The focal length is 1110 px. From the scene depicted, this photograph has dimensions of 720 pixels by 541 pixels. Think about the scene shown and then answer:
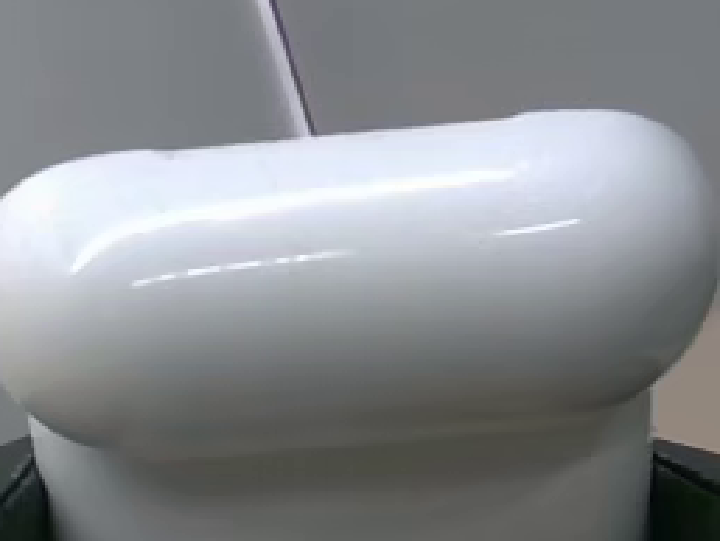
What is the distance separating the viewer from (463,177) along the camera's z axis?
75mm

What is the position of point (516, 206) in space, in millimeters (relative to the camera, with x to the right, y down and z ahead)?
(10, -4, 74)

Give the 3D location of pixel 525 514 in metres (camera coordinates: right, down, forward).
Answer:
(0.012, 0.018, 0.083)

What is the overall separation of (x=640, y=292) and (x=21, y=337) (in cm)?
4.0

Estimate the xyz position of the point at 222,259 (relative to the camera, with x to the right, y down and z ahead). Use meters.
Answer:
(-0.009, -0.001, 0.072)

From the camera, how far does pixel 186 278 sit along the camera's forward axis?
71 mm

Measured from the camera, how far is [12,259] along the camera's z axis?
7.3cm

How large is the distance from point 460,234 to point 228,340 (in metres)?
0.016

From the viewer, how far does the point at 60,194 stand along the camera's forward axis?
75mm

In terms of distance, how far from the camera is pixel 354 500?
81 mm

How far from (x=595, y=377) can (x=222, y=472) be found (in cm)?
2.7

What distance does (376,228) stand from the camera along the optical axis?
0.073m

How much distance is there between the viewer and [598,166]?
0.076 m

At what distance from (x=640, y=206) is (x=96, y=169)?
0.119 feet

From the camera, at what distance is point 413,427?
0.252 ft

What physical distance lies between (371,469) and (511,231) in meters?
0.021

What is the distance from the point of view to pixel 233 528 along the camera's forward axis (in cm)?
8.1
